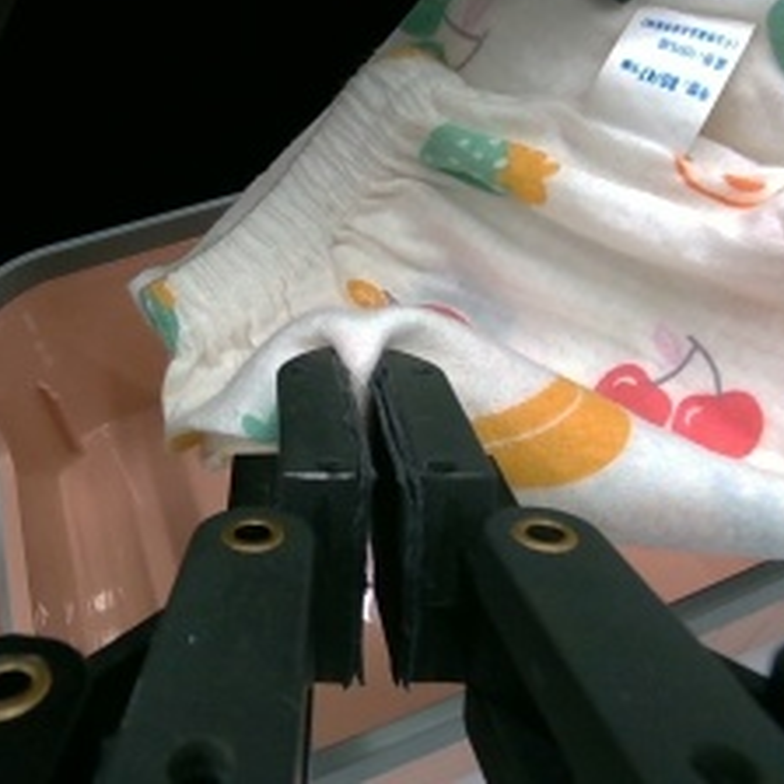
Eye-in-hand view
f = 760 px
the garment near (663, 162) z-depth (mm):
136
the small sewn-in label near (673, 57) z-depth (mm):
146
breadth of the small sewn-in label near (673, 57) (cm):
2.3
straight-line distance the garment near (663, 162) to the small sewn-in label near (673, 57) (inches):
1.0
